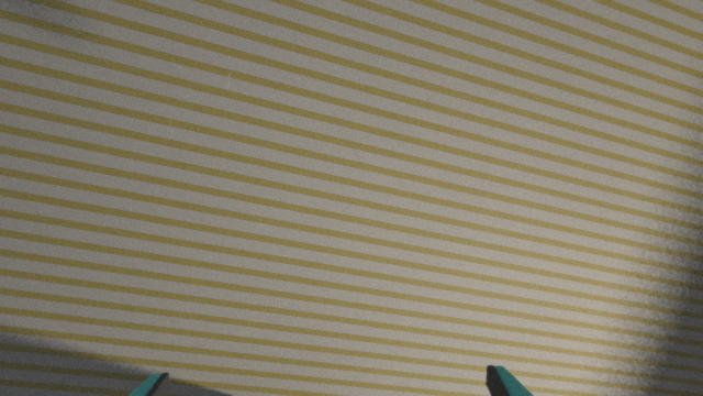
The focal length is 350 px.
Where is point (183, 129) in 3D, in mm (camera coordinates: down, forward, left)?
(-40, 203, 96)

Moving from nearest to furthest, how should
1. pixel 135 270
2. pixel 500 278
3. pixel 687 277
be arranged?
pixel 135 270
pixel 500 278
pixel 687 277

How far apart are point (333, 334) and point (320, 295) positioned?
31mm

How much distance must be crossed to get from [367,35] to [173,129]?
126 mm

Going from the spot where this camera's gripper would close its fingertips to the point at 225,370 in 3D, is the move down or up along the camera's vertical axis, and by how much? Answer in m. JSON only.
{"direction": "down", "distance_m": 0.063}

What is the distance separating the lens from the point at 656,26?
237 mm

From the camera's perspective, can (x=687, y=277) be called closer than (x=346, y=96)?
No

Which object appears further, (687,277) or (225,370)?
(687,277)

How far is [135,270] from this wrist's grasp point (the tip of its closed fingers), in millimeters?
168

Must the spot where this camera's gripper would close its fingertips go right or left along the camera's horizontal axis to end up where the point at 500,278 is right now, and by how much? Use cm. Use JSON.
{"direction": "right", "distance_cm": 11.3}

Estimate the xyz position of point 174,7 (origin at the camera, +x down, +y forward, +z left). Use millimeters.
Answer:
(-104, 191, 97)

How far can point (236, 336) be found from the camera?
22.9cm

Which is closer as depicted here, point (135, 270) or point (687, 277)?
point (135, 270)

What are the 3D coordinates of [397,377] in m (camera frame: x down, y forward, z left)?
(0.129, 0.253, -0.033)

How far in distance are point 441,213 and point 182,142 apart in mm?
167

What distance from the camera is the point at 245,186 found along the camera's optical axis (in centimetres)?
21.3

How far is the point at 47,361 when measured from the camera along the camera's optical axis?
213 mm

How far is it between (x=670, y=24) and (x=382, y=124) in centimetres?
21.1

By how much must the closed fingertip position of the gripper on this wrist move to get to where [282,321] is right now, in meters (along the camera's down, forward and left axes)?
(0.031, 0.134, 0.039)

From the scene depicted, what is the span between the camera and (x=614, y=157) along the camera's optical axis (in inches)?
9.83

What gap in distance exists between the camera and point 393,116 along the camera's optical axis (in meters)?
0.220

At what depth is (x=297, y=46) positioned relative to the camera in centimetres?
20.4

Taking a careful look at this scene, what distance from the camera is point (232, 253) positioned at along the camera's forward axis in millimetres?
219

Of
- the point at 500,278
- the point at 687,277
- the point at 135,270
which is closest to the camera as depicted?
the point at 135,270

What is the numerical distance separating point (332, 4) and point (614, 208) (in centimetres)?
24.2

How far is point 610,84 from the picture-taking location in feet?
0.785

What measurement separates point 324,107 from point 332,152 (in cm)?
2.7
